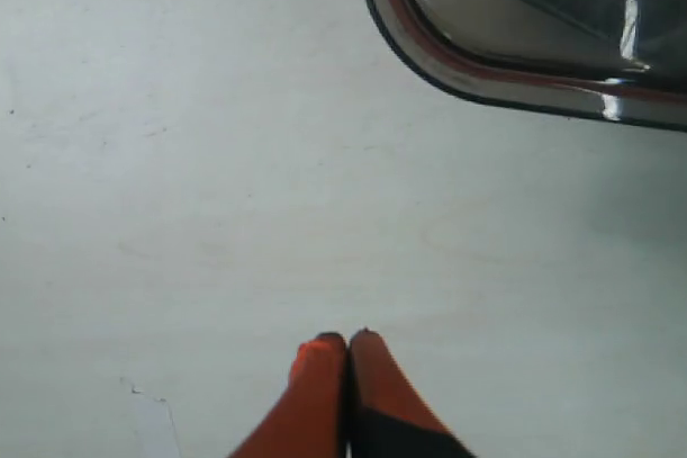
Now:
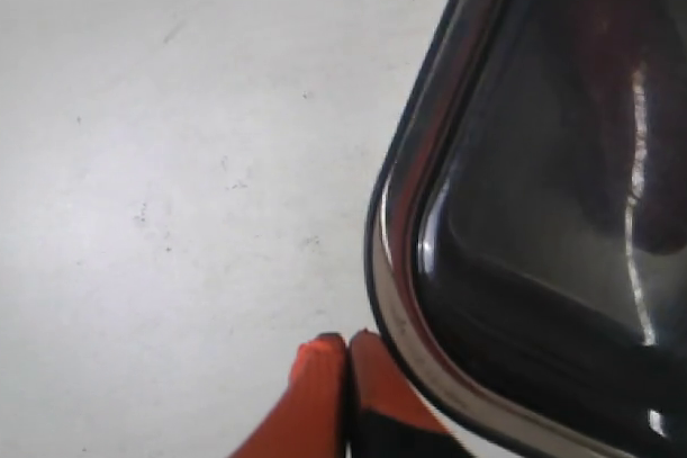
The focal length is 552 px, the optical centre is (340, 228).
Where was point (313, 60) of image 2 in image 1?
out of view
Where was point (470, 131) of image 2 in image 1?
out of view
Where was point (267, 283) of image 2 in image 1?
out of view
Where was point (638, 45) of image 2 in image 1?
out of view
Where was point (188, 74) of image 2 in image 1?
out of view
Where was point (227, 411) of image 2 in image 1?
[172, 76]
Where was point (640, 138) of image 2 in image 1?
out of view
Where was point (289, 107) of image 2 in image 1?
out of view
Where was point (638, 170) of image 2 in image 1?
out of view
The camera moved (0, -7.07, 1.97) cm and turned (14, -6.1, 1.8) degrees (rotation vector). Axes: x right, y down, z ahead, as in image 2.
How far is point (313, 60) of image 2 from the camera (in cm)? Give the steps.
In image 1: out of view, so can't triangulate
Estimated depth ≈ 19.6 cm
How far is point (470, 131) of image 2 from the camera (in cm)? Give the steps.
In image 1: out of view, so can't triangulate
Estimated depth ≈ 17.1 cm
